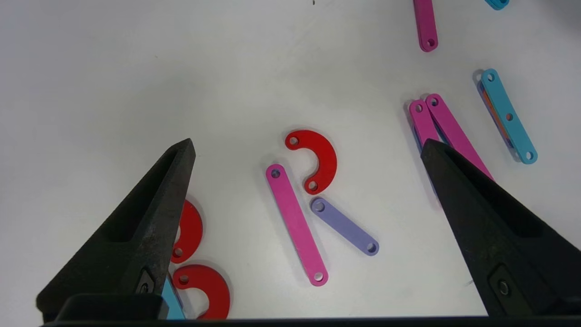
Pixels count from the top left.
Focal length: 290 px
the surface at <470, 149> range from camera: 32.3 centimeters
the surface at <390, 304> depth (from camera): 31.5 centimeters
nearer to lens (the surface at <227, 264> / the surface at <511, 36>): the surface at <227, 264>
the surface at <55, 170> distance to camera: 28.1 centimeters
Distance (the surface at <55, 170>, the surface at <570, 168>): 56.9 centimeters
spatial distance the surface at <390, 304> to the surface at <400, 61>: 26.8 centimeters
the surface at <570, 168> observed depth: 34.9 centimeters
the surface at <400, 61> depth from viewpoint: 32.9 centimeters
